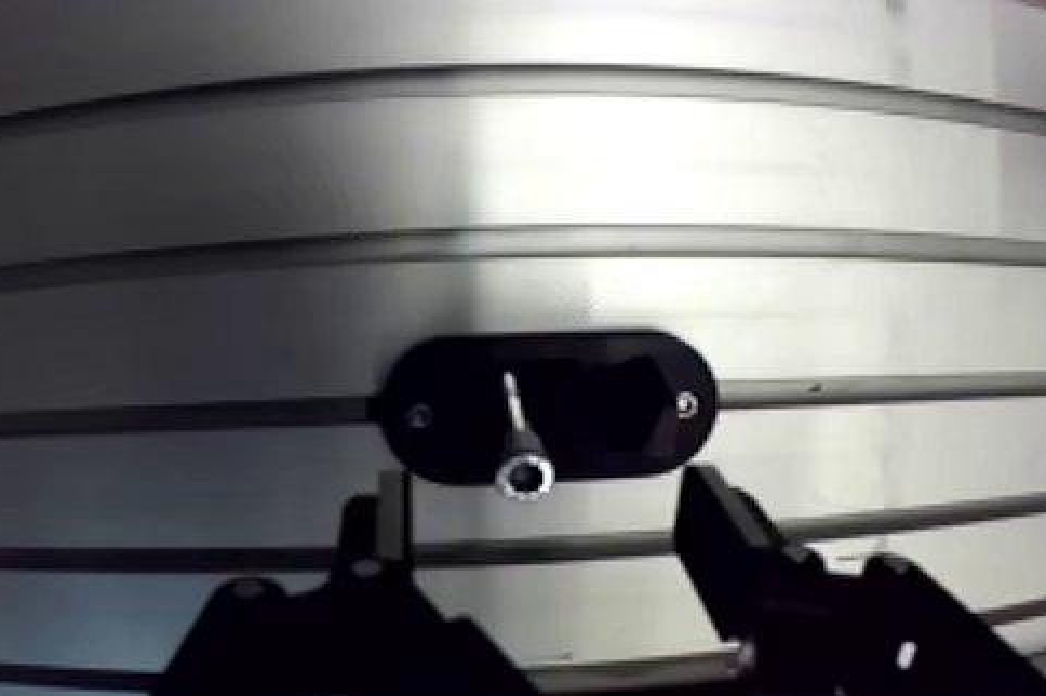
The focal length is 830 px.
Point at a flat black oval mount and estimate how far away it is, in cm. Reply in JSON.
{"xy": [617, 411], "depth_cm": 23.4}
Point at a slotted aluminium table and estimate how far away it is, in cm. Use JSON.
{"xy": [141, 193], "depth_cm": 24.1}
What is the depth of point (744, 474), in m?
0.260
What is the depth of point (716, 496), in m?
0.156
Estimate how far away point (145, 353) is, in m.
0.254
